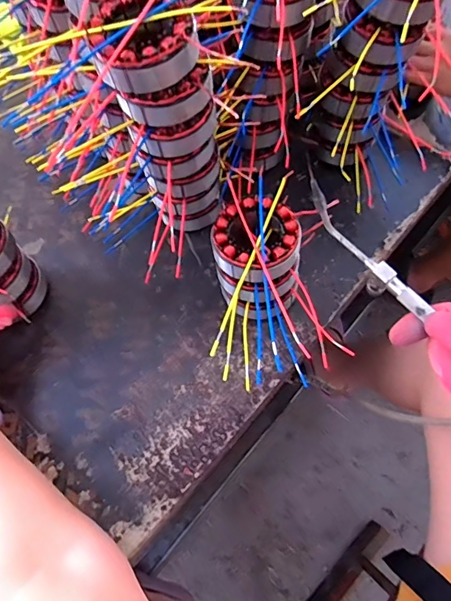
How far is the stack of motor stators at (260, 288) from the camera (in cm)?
45.7
